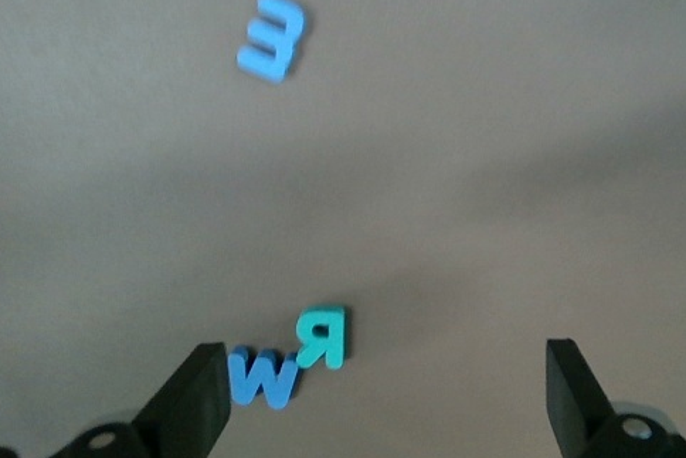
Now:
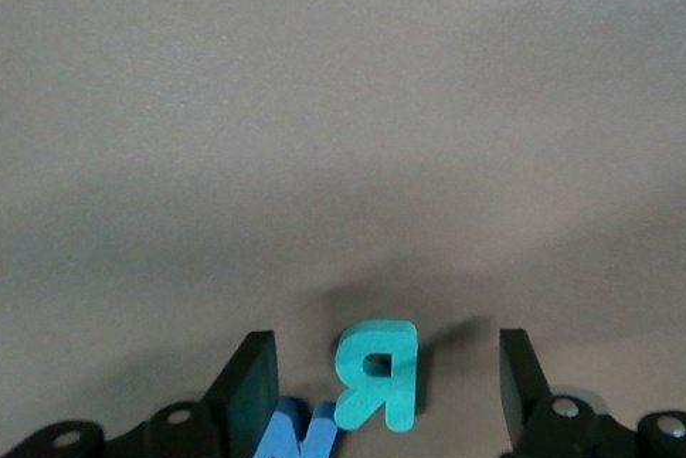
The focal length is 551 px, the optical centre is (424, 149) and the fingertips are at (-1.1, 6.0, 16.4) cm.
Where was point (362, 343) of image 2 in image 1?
[311, 319]
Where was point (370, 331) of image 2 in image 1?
[315, 311]
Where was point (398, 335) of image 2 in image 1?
[332, 313]
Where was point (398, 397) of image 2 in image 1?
[334, 348]
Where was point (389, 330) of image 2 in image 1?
[327, 311]
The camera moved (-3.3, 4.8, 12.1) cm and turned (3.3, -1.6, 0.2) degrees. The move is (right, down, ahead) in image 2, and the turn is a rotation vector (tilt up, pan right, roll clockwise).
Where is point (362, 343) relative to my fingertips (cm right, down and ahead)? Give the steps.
Match in image 1: (311, 319)
Lens distortion: small
Without the rotation = (311, 319) rotated by (-3.3, 1.6, -0.2) degrees = (326, 354)
Shift in x = 326 − 362 = -36 px
Pixels from centre = 326 − 424 = -98 px
Depth = (focal length × move right − pixels from centre × move ahead) ÷ shift = (551 × (-3.3) − (-98) × 12.1) ÷ (-36) = (-1818.3 − (-1185.8)) ÷ (-36) = -632.5 ÷ (-36) = 17.6 cm
Right of the camera = (x − centre x) × depth ÷ focal length = (362 − 424) × 17.6 ÷ 551 = -2.0 cm
Down from the camera = (y − centre y) × depth ÷ focal length = (343 − 149) × 17.6 ÷ 551 = 6.2 cm
From the fingertips = (right, down, depth) − fingertips = (-2.0, 6.2, 17.6) − (-1.1, 6.0, 16.4) = (-0.9, 0.2, 1.2) cm
Between the fingers? maybe
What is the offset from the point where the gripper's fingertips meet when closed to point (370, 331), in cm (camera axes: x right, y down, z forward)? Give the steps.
Match in image 1: (315, 311)
Lens distortion: small
Without the rotation = (315, 311) rotated by (-3.3, 1.6, -0.2) degrees = (330, 346)
Shift in x = 330 − 370 = -40 px
Pixels from centre = 330 − 424 = -94 px
Depth = (focal length × move right − pixels from centre × move ahead) ÷ shift = (551 × (-3.3) − (-94) × 12.1) ÷ (-40) = (-1818.3 − (-1137.4)) ÷ (-40) = -680.9 ÷ (-40) = 17.0 cm
Right of the camera = (x − centre x) × depth ÷ focal length = (370 − 424) × 17.0 ÷ 551 = -1.7 cm
Down from the camera = (y − centre y) × depth ÷ focal length = (331 − 149) × 17.0 ÷ 551 = 5.6 cm
From the fingertips = (right, down, depth) − fingertips = (-1.7, 5.6, 17.0) − (-1.1, 6.0, 16.4) = (-0.6, -0.4, 0.6) cm
Between the fingers? maybe
